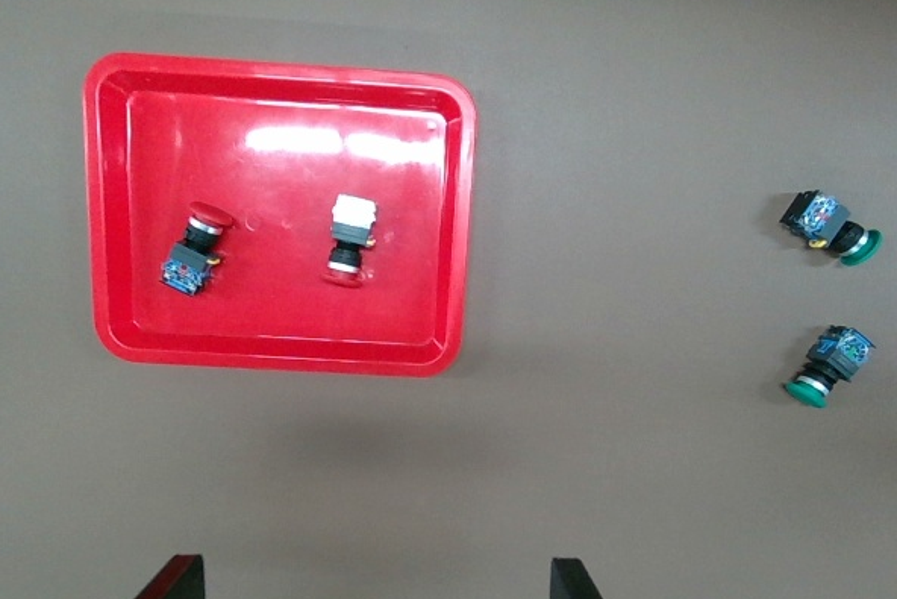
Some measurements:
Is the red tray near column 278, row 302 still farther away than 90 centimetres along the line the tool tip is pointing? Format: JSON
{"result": false}
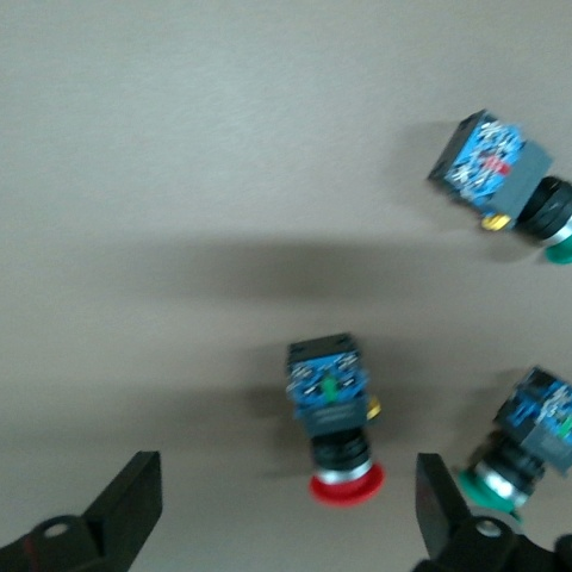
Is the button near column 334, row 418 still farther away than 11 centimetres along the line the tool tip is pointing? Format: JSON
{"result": false}
